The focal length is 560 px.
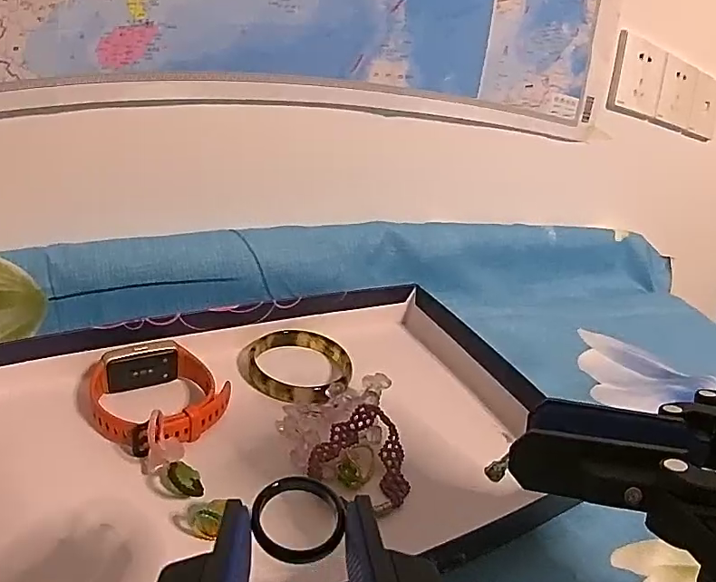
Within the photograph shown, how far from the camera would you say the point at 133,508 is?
0.21 meters

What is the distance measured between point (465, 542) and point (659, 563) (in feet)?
0.41

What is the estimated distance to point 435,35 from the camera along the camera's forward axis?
39.9 centimetres

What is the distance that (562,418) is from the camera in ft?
0.54

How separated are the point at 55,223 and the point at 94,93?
8.9cm

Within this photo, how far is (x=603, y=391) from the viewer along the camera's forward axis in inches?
14.43

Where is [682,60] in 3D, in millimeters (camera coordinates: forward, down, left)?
(546, -288, -391)

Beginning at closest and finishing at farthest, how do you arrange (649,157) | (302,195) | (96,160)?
(96,160) → (302,195) → (649,157)

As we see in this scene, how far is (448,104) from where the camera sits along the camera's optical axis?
0.43m

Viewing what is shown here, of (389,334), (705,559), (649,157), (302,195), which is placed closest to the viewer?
(705,559)

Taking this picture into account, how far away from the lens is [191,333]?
12.25 inches

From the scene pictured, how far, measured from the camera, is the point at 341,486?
25.0 cm

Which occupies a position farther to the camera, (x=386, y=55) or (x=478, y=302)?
(x=478, y=302)

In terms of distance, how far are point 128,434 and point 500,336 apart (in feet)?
0.92

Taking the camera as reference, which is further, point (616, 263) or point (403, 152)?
point (616, 263)

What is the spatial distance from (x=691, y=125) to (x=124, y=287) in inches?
26.42

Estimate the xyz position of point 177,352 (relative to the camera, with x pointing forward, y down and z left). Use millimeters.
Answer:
(288, 32, 97)

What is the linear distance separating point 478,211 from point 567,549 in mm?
327

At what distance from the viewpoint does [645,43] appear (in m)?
0.50

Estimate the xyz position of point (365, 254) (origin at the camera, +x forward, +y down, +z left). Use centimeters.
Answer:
(43.4, -2.9, -0.6)

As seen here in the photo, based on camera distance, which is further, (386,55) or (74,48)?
(386,55)

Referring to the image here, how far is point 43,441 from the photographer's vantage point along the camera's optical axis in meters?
0.23

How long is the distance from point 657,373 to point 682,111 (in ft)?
1.21
